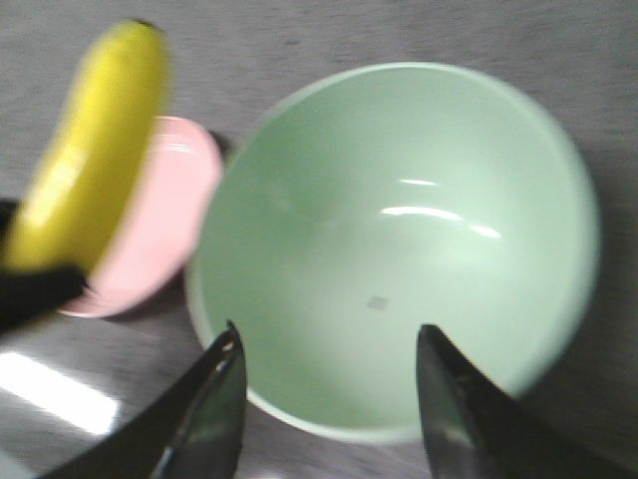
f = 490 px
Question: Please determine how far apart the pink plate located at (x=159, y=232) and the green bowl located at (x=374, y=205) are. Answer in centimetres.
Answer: 21.0

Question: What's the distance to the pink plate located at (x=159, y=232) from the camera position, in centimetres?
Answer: 43.6

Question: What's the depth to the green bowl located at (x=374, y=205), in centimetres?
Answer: 32.9

